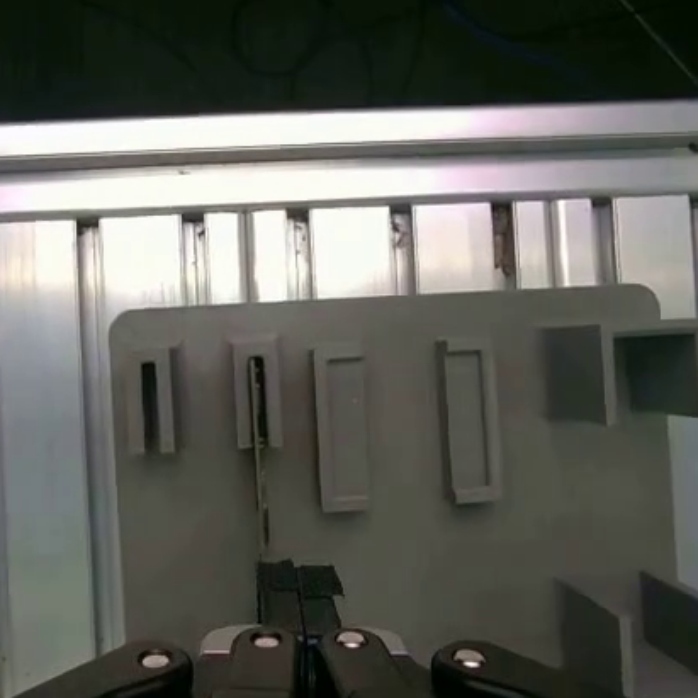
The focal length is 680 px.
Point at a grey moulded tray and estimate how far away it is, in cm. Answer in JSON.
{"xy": [428, 471], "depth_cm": 24.8}
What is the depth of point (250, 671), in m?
0.103
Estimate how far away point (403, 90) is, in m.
1.116
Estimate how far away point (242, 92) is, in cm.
110.3
